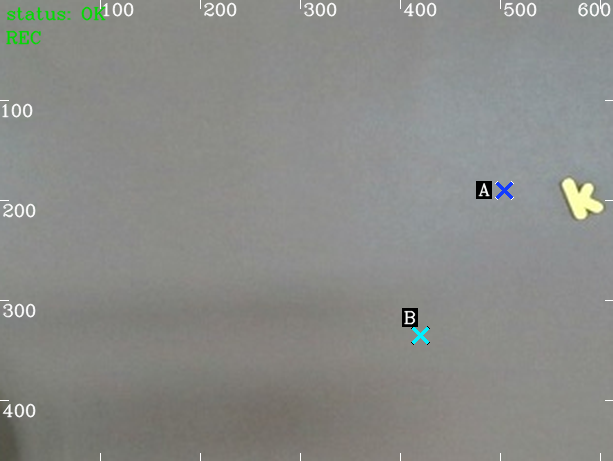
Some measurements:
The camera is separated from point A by 589 mm.
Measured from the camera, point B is 600 mm away.
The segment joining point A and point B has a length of 132 mm.
